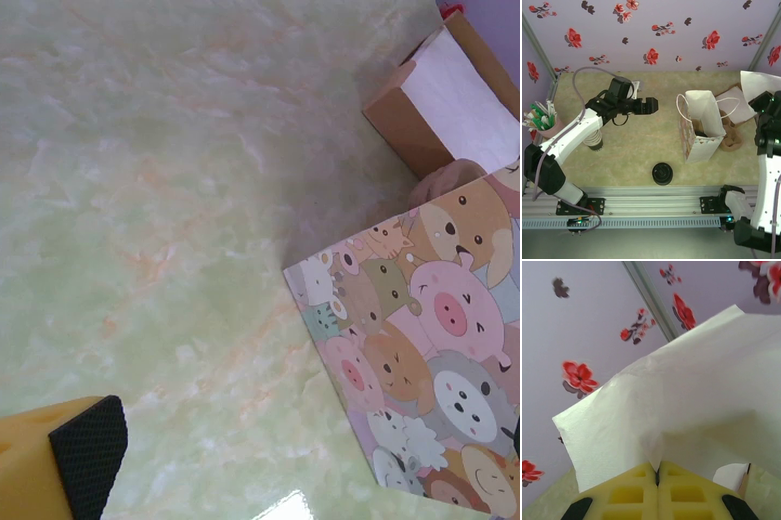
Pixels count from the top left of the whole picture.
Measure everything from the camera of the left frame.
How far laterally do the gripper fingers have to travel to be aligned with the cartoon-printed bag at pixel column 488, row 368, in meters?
0.09 to the right

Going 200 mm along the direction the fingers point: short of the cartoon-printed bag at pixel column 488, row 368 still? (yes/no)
No.

